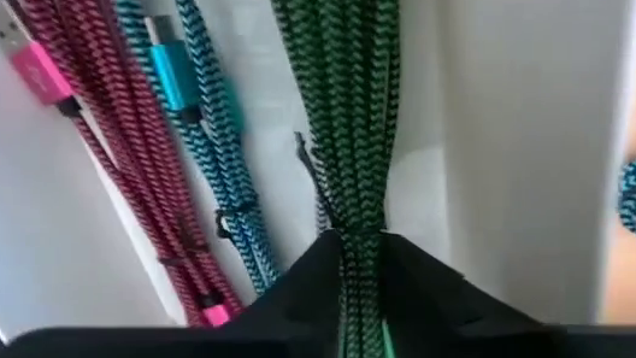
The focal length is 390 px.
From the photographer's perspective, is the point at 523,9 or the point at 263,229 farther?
the point at 263,229

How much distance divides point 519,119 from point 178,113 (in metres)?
0.105

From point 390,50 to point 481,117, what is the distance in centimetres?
4.5

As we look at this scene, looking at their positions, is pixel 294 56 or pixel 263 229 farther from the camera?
pixel 263 229

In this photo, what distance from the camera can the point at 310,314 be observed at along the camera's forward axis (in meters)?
0.062

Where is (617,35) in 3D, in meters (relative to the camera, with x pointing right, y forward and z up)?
(0.084, 0.106, 0.040)

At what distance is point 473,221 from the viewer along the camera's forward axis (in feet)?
0.455

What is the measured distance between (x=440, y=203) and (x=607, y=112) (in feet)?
0.190

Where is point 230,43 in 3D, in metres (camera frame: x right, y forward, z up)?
(-0.026, 0.117, 0.040)

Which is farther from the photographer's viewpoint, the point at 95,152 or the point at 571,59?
the point at 95,152

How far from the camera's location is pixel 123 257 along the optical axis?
156 millimetres

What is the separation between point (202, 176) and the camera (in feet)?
0.434

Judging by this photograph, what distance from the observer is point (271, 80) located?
0.394ft

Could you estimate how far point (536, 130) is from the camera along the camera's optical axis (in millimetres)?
121

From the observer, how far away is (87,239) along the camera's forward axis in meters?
0.143

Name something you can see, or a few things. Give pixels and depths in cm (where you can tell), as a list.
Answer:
- green cable (347, 115)
- white bin (522, 115): 12.0 cm
- magenta cable (139, 141)
- teal cable (204, 115)

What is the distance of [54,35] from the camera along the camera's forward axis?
115 mm

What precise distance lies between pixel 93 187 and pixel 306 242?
0.267ft
